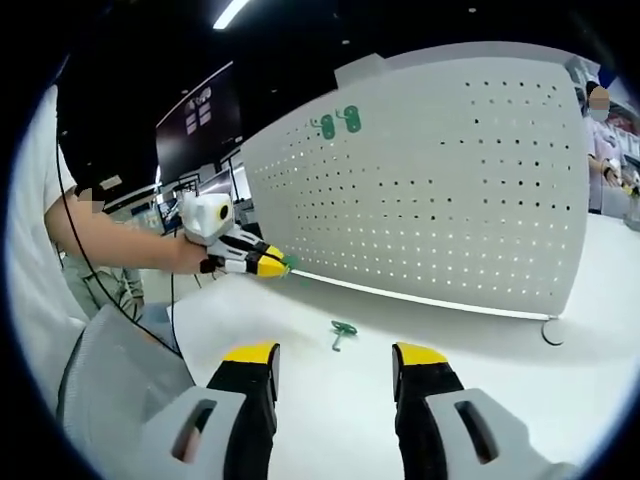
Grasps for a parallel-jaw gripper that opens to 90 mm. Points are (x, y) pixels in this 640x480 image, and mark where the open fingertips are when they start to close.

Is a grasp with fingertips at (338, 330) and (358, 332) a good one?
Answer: No

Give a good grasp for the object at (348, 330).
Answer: [[341, 342], [347, 320]]

